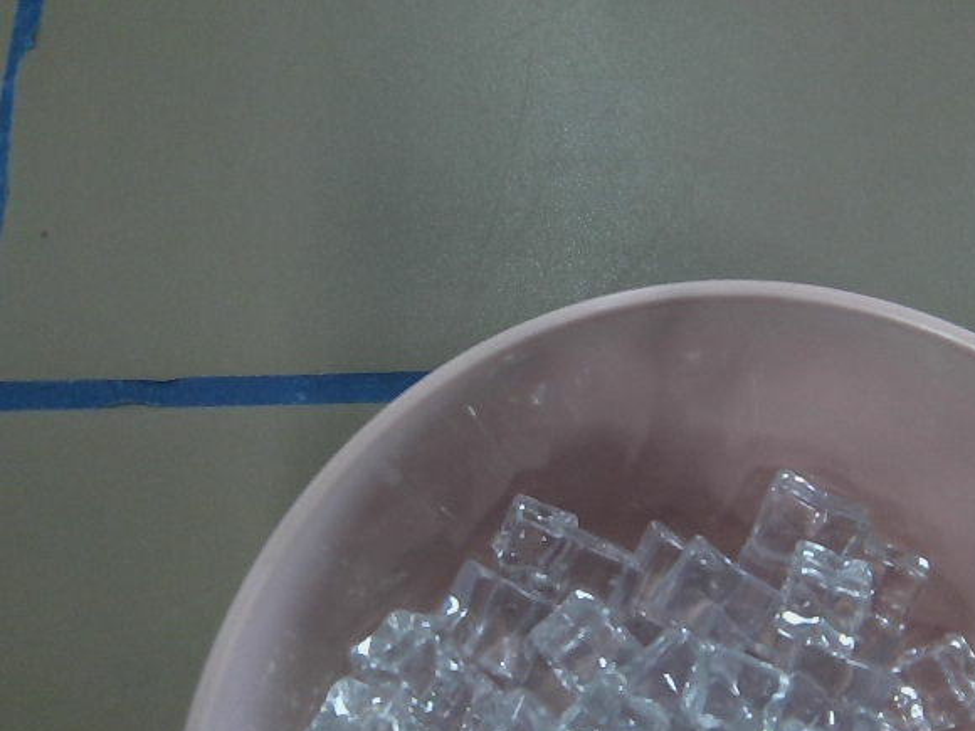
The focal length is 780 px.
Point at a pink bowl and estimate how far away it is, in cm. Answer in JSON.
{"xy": [629, 409], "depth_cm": 18.8}
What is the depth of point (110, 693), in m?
0.229
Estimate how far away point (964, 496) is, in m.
0.181
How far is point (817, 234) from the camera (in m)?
0.261
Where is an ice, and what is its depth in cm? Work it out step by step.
Pixel: (947, 688)
Endpoints: (922, 648), (960, 724)
Apparent span = √((960 - 922)² + (724 - 648)²) = 85 px
Actual span ≈ 2.0 cm
Distance from the camera = focal length · actual span / apparent span = 780 · 2.0 / 85 = 18.4 cm
